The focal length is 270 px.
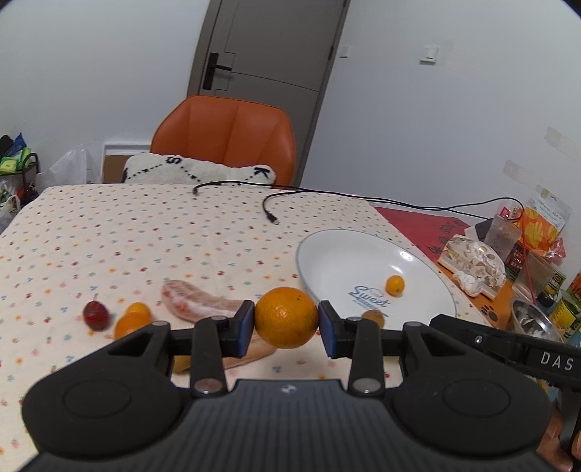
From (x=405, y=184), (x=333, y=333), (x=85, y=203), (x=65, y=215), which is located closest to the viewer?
(x=333, y=333)

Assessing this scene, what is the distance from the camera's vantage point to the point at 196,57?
3.993 ft

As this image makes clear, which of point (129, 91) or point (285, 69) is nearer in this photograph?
point (129, 91)

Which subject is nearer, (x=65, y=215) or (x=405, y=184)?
(x=65, y=215)

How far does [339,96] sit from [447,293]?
153.3 centimetres

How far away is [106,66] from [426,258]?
1.75m

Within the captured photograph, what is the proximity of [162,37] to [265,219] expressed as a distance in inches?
57.57

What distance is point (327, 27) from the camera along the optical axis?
1346 millimetres

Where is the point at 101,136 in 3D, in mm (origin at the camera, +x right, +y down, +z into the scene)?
(-1125, -641, 1248)

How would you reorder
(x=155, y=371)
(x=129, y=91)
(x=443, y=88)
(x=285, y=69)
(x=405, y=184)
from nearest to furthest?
(x=155, y=371)
(x=443, y=88)
(x=405, y=184)
(x=129, y=91)
(x=285, y=69)

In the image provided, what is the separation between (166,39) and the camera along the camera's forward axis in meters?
1.09

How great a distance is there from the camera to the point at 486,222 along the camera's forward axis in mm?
568

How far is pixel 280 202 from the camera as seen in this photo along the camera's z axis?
512 millimetres

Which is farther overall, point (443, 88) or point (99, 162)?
point (99, 162)

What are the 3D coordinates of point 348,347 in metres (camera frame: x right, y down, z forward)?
(0.025, 0.043, 0.103)

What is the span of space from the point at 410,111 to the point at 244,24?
3.528 feet

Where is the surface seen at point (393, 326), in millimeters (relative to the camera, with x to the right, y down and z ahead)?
(116, 93, 276)

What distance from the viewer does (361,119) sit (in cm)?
131.4

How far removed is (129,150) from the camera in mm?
1345

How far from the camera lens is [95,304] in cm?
18.3

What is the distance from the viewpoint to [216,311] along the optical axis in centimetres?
22.2

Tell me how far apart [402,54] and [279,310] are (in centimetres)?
138.9

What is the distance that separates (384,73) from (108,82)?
5.006 feet
